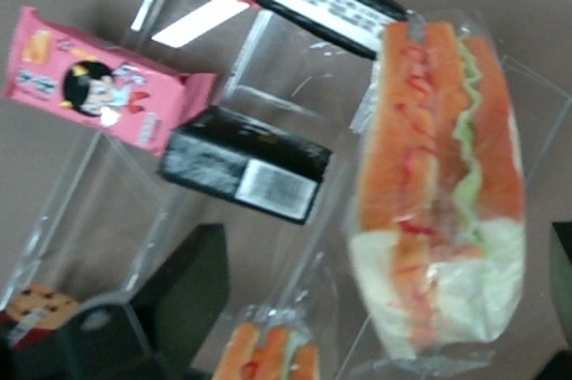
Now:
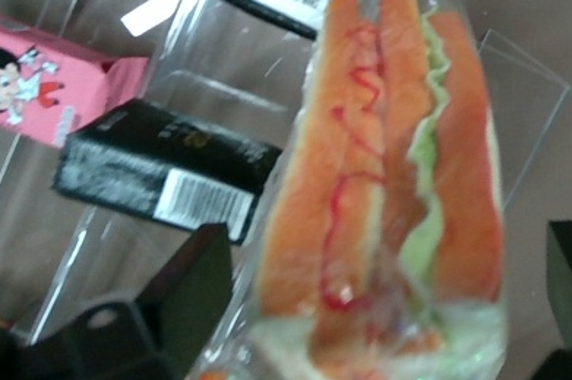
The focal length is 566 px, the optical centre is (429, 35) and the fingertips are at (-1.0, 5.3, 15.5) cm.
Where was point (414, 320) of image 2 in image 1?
[463, 240]
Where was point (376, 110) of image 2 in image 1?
[427, 106]
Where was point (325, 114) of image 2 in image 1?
[391, 107]
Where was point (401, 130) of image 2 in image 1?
[447, 119]
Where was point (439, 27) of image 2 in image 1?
[471, 47]
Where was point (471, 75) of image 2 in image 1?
[497, 82]
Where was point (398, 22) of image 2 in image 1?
[440, 43]
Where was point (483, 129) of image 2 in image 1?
[507, 120]
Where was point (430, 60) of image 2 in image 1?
[466, 71]
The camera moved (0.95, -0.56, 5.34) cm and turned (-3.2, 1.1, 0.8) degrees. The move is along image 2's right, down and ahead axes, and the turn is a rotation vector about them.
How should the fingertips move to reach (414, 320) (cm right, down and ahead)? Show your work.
Match in image 1: (463, 240)
Lens distortion: small
Without the rotation = (463, 240) rotated by (3.2, -1.1, -0.8) degrees = (454, 204)
Disparity in y = 204 - 320 = -116 px
Pixels from centre = 204 - 35 = 169 px
Depth = (focal length × move down - pixels from centre × move ahead) / disparity = (566 × (-0.56) - 169 × 5.34) / (-116) = (-316.96 - 902.46) / (-116) = -1219.42 / (-116) = 10.5 cm
Right of the camera = (x - centre x) × depth / focal length = (414 - 429) × 10.5 / 566 = -0.3 cm
Down from the camera = (y - centre y) × depth / focal length = (320 - 35) × 10.5 / 566 = 5.3 cm
Offset = (right, down, depth) - fingertips = (-0.3, 5.3, 10.5) - (-1.0, 5.3, 15.5) = (0.7, 0.0, -5.0) cm
Is that point where the fingertips would close? maybe
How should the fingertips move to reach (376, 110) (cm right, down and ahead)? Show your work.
Match in image 1: (427, 106)
Lens distortion: small
Without the rotation = (427, 106) rotated by (3.2, -1.1, -0.8) degrees = (417, 74)
Disparity in x = 417 - 376 = 41 px
Pixels from centre = 417 - 429 = -12 px
Depth = (focal length × move right - pixels from centre × move ahead) / disparity = (566 × 0.95 - (-12) × 5.34) / 41 = (537.7 - (-64.08)) / 41 = 601.78 / 41 = 14.7 cm
Right of the camera = (x - centre x) × depth / focal length = (376 - 429) × 14.7 / 566 = -1.4 cm
Down from the camera = (y - centre y) × depth / focal length = (110 - 35) × 14.7 / 566 = 1.9 cm
Offset = (right, down, depth) - fingertips = (-1.4, 1.9, 14.7) - (-1.0, 5.3, 15.5) = (-0.4, -3.4, -0.8) cm
Is that point where the fingertips would close? no
